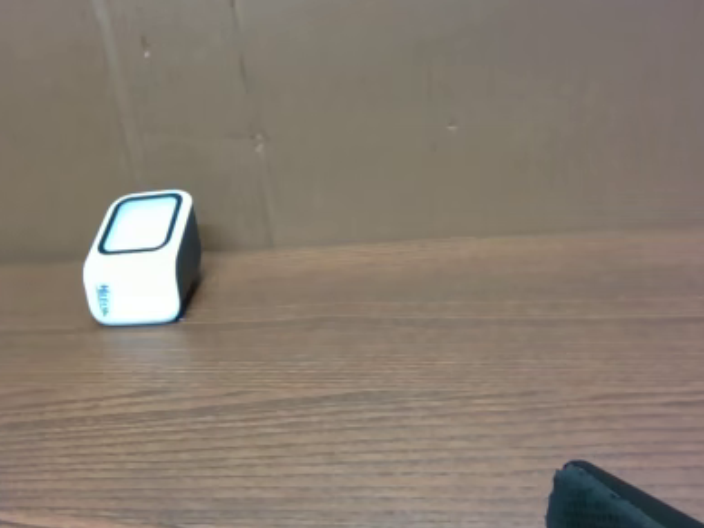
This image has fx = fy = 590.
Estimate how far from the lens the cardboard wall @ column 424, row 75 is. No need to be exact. Approx. 56 centimetres.
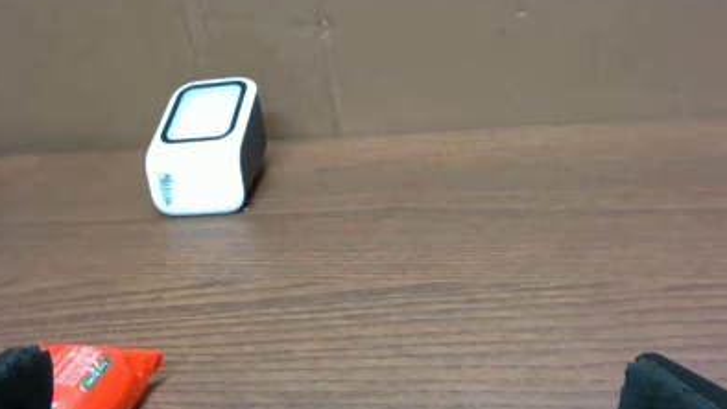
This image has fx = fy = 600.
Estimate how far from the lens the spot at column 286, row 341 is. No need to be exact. Approx. 38 centimetres.
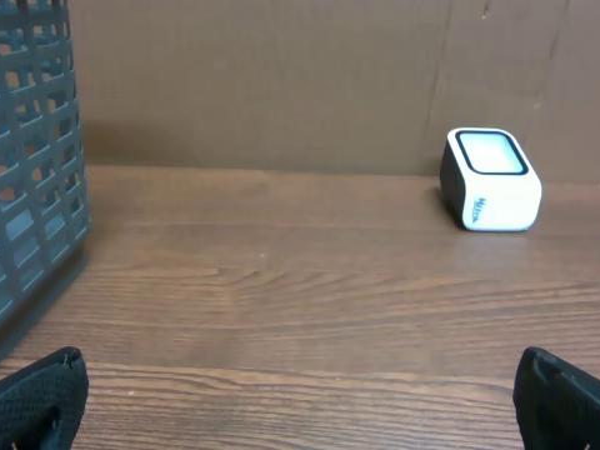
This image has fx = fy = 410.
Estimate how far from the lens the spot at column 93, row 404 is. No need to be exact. Approx. 27 centimetres.
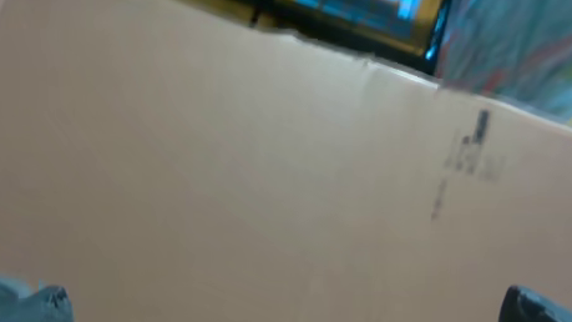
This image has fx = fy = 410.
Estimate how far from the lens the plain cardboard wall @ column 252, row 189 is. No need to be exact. Approx. 70 centimetres.
